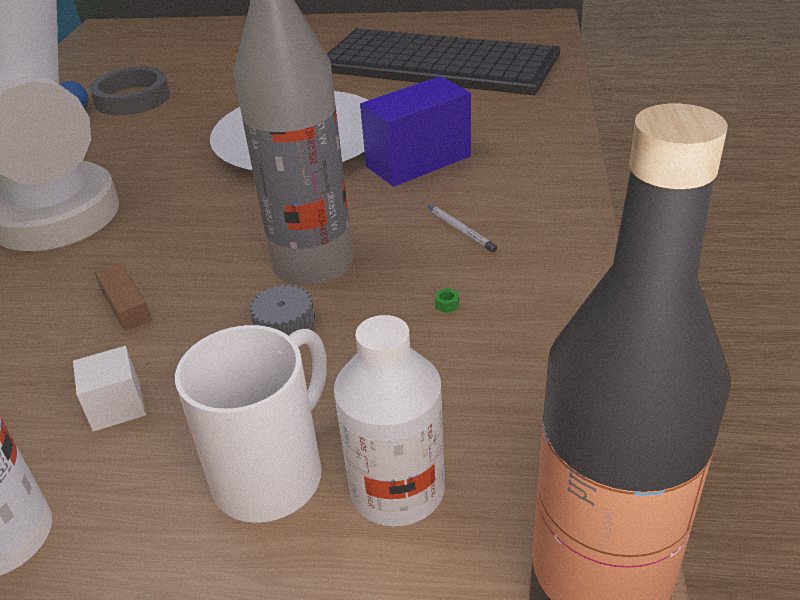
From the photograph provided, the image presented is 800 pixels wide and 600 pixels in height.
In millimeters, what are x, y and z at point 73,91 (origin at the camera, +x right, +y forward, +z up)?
(-407, 995, 260)

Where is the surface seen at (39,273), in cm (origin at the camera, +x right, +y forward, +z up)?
(-33.8, 74.9, 2.5)

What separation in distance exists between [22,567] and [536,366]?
378 millimetres

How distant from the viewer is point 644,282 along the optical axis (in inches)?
11.72

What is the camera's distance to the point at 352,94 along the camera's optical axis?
3.200ft

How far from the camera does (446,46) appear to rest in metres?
1.079

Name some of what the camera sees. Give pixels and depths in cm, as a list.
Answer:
- nut (446,300): 68.2 cm
- bottle (636,384): 31.0 cm

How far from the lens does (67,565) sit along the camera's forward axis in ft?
1.639

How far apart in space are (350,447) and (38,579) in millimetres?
212

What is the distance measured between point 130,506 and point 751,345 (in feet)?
4.391

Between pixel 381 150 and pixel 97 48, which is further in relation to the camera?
pixel 97 48

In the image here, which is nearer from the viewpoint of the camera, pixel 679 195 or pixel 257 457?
pixel 679 195

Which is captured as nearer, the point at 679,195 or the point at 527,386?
the point at 679,195

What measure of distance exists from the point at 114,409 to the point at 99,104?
1.851ft

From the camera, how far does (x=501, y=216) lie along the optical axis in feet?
2.554

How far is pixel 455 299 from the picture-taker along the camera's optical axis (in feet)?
2.186

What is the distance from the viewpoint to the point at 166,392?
24.20 inches

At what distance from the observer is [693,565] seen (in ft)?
3.916
